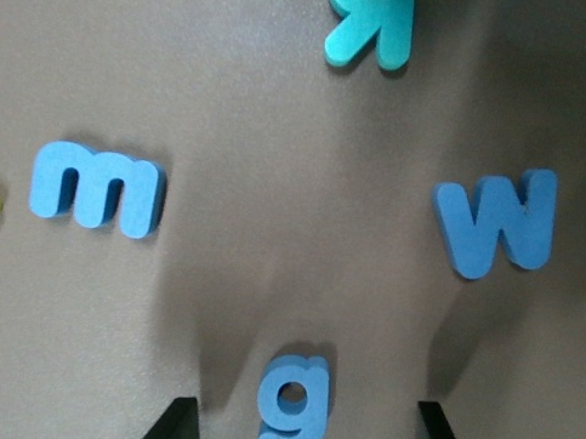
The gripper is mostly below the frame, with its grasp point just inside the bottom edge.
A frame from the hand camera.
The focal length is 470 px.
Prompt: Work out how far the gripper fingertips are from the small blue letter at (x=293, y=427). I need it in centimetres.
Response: 0.9cm

